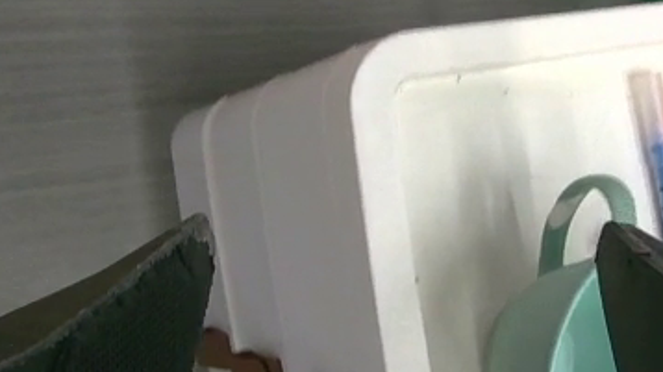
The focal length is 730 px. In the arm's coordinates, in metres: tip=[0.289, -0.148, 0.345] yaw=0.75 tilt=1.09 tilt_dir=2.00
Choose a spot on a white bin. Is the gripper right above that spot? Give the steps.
White bin: pixel (376, 189)
Going straight down, the gripper lands at: (134, 232)
Offset right in the picture ≈ 0.033 m
Offset up in the picture ≈ 0.014 m
Picture right, in the arm's axes = (cos(yaw), sin(yaw)) = (cos(0.75), sin(0.75)) = (0.732, 0.682)
Picture up, in the arm's axes = (-sin(yaw), cos(yaw)) = (-0.682, 0.732)
Move = offset right · picture right + offset up · picture up = 0.033 · (0.732, 0.682) + 0.014 · (-0.682, 0.732) = (0.015, 0.033) m
Goal = tip + move = (0.289, -0.148) + (0.015, 0.033) = (0.304, -0.115) m
Length of the move = √(0.015² + 0.033²) = 0.036 m
Lined up (within 0.02 m)? 0.036 ≥ 0.02, so no
